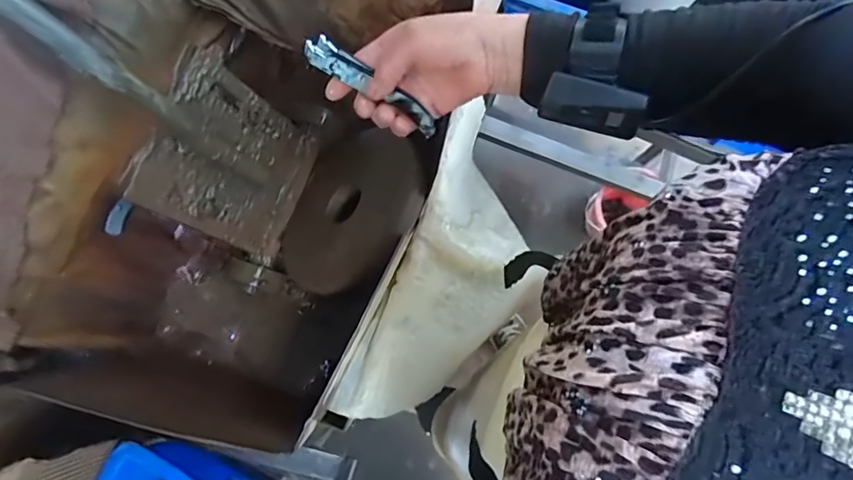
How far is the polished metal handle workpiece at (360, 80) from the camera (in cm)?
39.8
